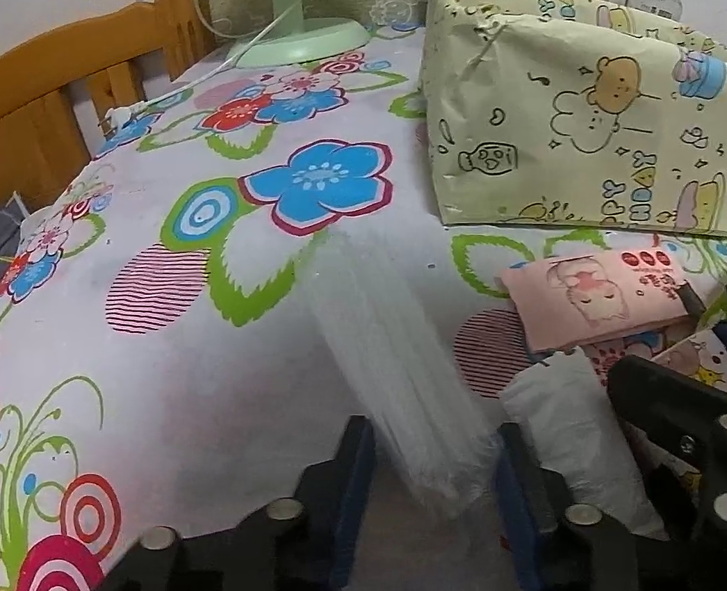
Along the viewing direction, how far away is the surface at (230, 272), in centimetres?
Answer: 18.6 cm.
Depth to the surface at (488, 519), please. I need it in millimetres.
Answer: 107 mm.
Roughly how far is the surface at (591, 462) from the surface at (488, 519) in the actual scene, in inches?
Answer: 1.3 in.
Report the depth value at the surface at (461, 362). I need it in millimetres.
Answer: 143 mm.
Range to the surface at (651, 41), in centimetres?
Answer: 11.1 cm.
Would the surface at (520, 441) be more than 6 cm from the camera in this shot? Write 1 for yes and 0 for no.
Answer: 1
